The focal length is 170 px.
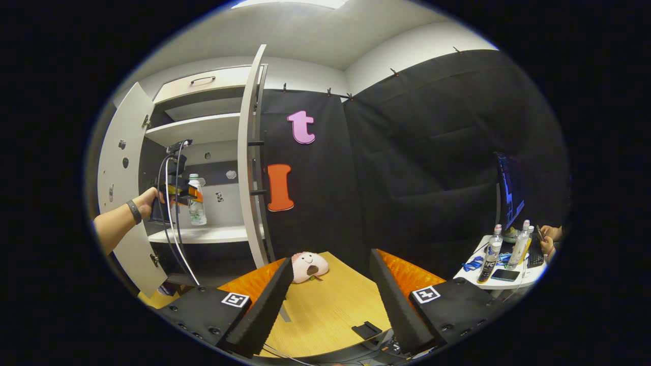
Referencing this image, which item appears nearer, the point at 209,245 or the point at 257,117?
the point at 257,117

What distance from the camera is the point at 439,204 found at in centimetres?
72.8

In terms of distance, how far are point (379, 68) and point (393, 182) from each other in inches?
62.72

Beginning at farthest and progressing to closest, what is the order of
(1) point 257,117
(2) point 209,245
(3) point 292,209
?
(3) point 292,209
(2) point 209,245
(1) point 257,117

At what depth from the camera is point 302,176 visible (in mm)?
1028

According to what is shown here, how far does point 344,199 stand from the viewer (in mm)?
1120

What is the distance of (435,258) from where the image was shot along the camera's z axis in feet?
2.404

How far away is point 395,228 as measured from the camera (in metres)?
0.956

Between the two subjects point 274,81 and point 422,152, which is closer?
point 422,152

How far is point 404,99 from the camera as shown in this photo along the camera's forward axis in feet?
2.616

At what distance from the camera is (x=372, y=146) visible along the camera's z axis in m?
1.066

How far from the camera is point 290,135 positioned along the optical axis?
1.005m

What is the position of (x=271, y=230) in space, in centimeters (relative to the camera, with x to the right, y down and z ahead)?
(-34.1, 30.5, 94.4)

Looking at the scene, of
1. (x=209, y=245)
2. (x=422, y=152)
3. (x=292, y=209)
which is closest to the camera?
(x=209, y=245)

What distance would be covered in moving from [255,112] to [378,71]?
1.763 meters

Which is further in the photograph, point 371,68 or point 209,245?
point 371,68

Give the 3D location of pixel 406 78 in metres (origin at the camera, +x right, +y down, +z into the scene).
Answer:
(0.517, -0.800, 0.739)

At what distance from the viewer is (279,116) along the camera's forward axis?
0.981 metres

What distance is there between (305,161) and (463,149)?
0.937 m

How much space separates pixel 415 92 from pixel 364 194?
853mm

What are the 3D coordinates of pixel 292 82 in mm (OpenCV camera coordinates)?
(-381, -1347, 1481)

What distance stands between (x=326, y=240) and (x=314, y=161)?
616 mm

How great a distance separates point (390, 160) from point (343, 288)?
88.7 cm
